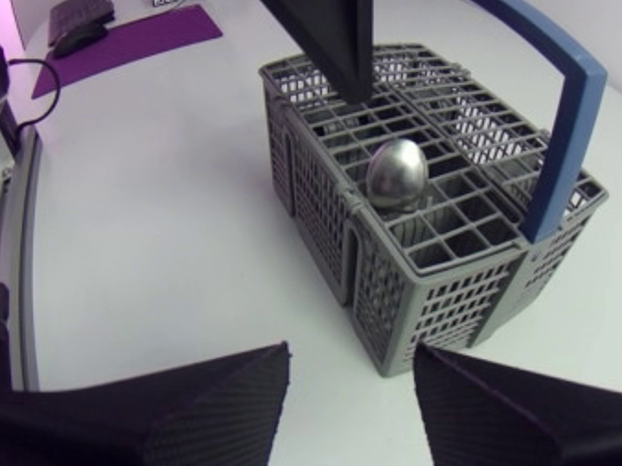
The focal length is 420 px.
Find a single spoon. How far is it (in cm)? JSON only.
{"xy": [396, 170], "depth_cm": 18.7}
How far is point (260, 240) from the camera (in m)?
0.34
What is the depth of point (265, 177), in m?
0.39
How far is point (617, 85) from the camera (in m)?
0.62
